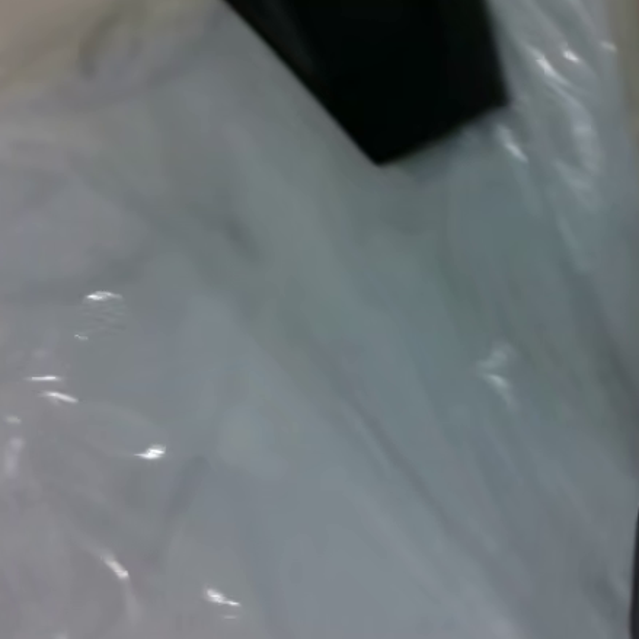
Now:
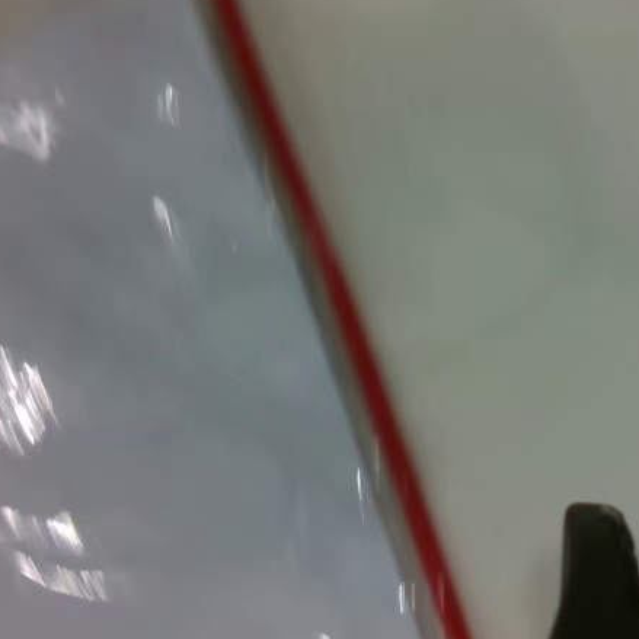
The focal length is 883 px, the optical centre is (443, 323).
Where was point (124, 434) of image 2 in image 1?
[469, 515]
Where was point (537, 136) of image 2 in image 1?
out of view
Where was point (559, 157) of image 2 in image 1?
out of view
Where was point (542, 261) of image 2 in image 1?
out of view
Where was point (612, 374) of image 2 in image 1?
out of view
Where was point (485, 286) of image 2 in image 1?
out of view
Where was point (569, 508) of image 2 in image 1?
on the gripper
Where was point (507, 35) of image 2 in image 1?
out of view
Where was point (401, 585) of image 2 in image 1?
out of view
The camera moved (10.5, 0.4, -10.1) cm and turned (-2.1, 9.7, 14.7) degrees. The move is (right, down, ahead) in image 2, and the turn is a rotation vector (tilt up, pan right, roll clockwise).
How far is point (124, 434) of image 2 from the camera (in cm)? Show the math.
In image 1: (469, 515)
Lens distortion: small
Without the rotation = (469, 515) rotated by (2.1, -9.7, -14.7) degrees = (365, 489)
Shift in x = 365 − 124 = 241 px
Pixels from centre = 365 − 443 = -78 px
Depth = (focal length × move right − pixels from centre × move ahead) ÷ shift = (883 × 10.5 − (-78) × (-10.1)) ÷ 241 = (9271.5 − 787.8) ÷ 241 = 8483.7 ÷ 241 = 35.2 cm
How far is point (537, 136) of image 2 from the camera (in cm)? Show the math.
In image 1: out of view, so can't triangulate
Depth ≈ 38.5 cm
